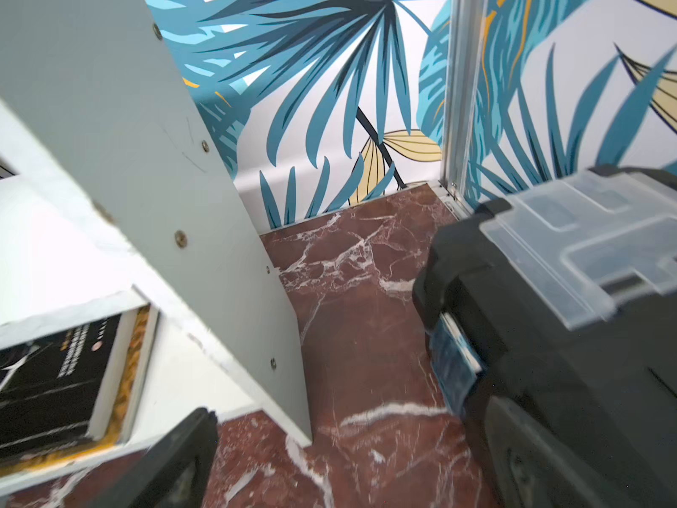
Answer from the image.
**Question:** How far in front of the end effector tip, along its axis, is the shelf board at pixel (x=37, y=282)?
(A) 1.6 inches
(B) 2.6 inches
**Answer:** (A)

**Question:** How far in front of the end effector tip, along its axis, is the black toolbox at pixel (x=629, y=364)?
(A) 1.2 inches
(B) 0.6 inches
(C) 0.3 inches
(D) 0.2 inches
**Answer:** (A)

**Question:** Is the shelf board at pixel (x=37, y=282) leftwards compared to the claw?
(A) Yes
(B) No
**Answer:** (A)

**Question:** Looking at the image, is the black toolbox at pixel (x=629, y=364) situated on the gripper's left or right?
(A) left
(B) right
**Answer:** (B)

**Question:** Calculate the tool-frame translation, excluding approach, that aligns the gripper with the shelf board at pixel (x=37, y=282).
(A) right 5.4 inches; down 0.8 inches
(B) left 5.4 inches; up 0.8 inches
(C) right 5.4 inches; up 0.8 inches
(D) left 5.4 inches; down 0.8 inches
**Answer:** (B)

